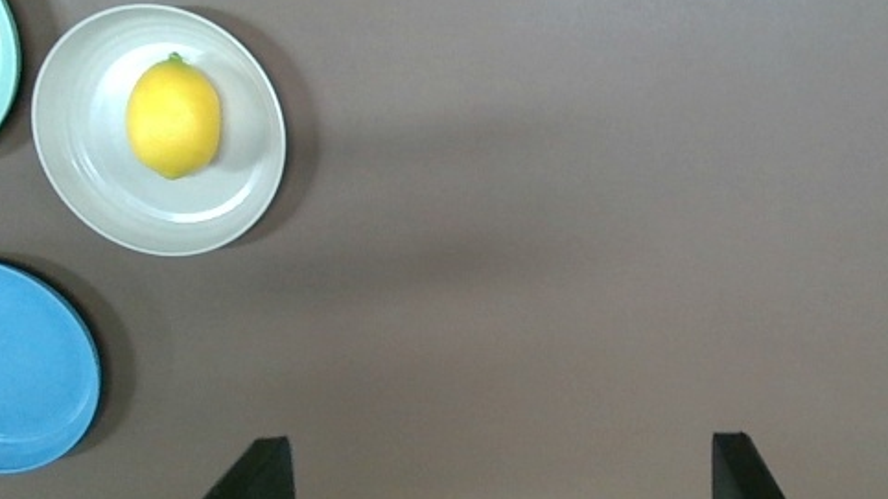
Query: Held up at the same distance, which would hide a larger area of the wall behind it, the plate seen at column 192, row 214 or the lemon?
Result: the plate
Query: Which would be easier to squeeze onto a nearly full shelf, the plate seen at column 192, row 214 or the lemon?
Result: the lemon
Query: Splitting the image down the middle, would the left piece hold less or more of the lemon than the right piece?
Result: more
